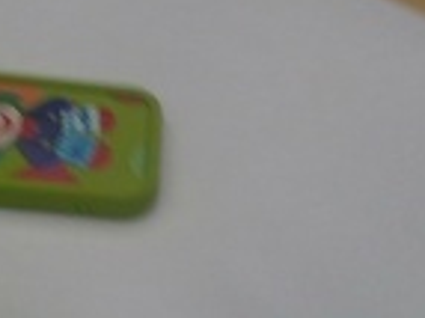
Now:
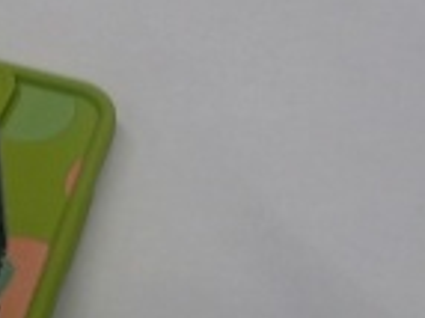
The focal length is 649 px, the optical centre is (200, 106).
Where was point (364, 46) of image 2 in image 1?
[197, 35]
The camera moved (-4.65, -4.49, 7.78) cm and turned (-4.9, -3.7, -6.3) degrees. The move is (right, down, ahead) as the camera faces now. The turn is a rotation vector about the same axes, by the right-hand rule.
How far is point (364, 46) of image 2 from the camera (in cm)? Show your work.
In image 1: (197, 35)
Lens distortion: small
With the camera's turn undone = (197, 35) rotated by (4.9, 3.7, 6.3) degrees = (250, -20)
Disparity in x = 250 - 364 = -114 px
Pixels from centre = 250 - 200 = 50 px
Depth = (focal length * move right - pixels from centre * move ahead) / disparity = (649 * (-4.65) - 50 * 7.78) / (-114) = (-3017.85 - 389) / (-114) = -3406.85 / (-114) = 29.9 cm
